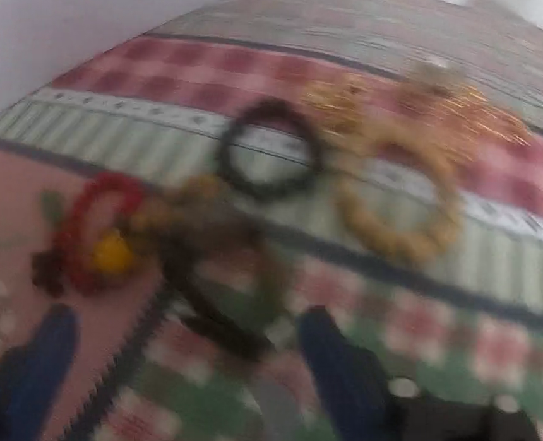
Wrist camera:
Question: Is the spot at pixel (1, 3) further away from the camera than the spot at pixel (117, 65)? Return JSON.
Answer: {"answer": false}

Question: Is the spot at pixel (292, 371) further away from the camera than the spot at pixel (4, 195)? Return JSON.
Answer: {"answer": false}

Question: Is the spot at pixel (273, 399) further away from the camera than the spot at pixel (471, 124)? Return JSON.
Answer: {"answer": false}

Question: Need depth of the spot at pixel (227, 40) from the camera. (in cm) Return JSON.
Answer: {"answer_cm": 31.2}

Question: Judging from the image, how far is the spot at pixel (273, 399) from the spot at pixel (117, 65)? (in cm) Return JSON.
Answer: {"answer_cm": 28.8}

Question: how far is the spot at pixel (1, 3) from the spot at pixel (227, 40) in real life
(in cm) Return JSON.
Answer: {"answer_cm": 19.5}

